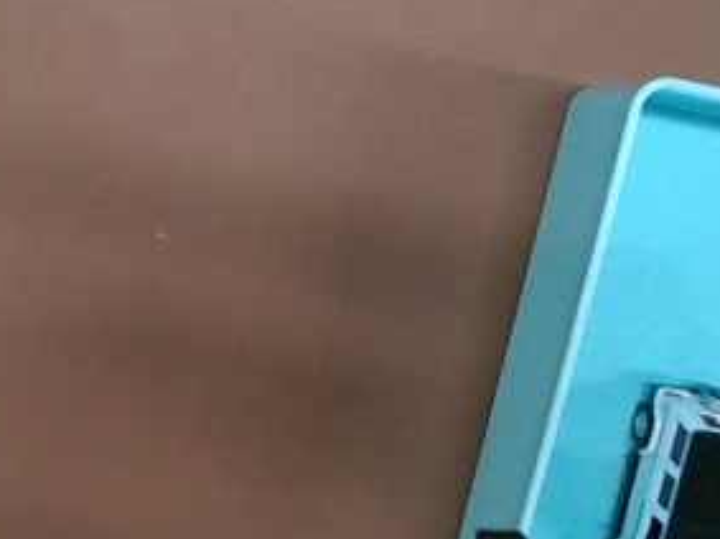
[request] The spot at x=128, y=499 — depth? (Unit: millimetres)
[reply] 524
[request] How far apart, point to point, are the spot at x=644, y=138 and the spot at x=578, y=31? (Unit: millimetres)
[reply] 64
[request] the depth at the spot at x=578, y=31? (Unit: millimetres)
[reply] 495
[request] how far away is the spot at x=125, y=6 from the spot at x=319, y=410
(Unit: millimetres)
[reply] 230
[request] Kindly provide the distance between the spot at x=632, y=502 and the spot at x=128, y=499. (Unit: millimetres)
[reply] 265
